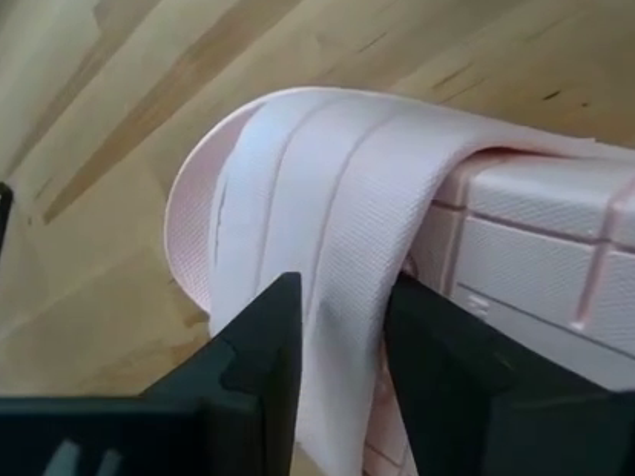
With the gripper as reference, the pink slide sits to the right.
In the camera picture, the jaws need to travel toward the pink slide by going up.
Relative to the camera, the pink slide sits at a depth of 0.088 m.
